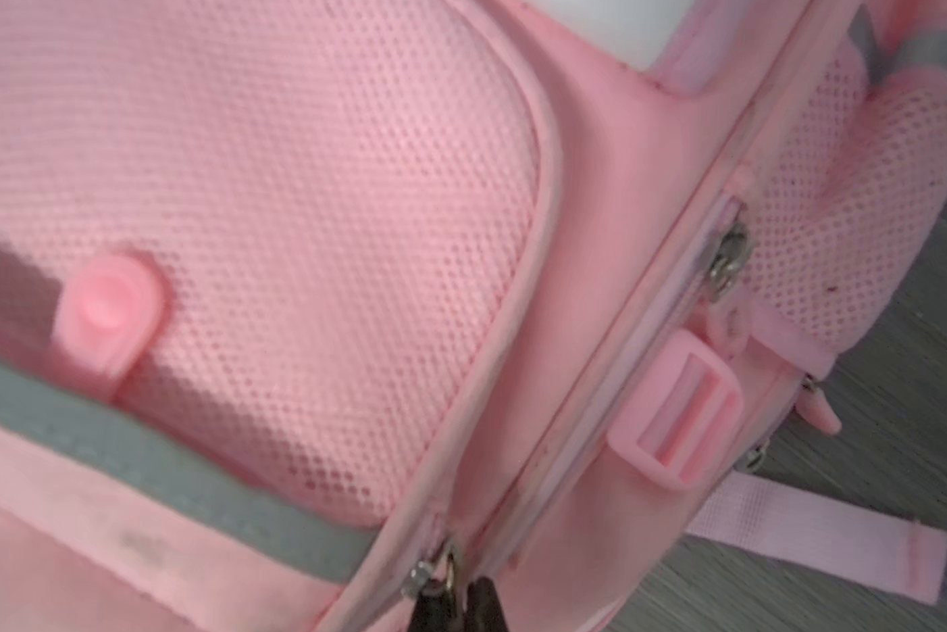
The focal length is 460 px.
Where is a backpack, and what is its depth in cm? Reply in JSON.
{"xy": [361, 259], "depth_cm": 6.9}
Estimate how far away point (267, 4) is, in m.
0.068
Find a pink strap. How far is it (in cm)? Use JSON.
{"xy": [884, 552], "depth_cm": 16.9}
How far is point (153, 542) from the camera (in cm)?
6.6
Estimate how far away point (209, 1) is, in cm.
6.8
